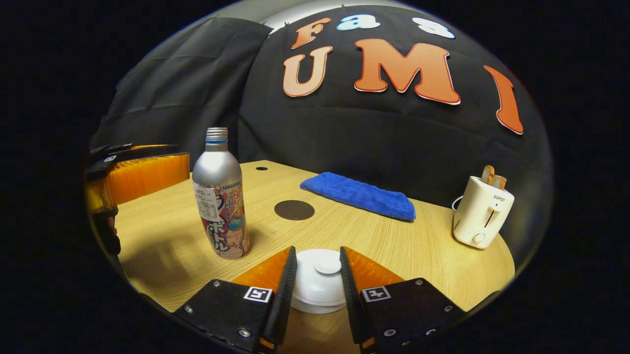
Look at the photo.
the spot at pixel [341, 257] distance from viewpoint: 5.1 in
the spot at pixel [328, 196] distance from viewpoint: 17.8 in
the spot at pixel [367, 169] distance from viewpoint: 21.0 in
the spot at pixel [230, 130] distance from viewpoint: 33.4 in
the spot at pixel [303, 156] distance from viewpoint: 26.7 in
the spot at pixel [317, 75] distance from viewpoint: 21.1 in
